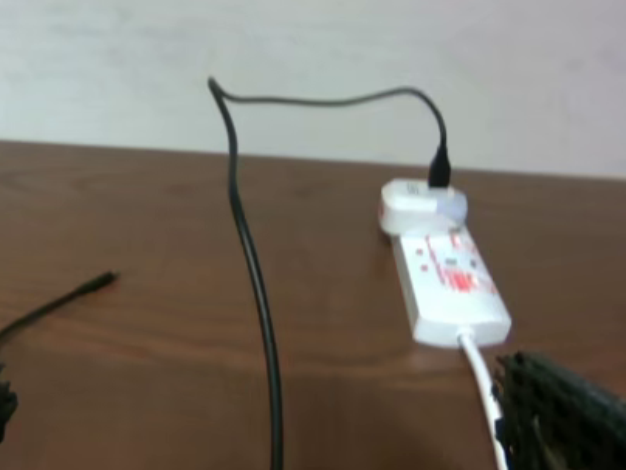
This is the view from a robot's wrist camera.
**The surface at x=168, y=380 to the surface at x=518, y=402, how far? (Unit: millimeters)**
They're about 253 millimeters apart.

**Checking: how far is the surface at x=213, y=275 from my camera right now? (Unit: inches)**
Maybe 15.9 inches.

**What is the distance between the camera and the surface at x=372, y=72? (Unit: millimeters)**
Approximately 574 millimeters.

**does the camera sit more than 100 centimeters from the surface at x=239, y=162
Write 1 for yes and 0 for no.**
0

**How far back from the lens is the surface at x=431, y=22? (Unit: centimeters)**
Depth: 55.2 centimeters.

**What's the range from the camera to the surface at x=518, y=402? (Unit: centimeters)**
9.9 centimeters or so.

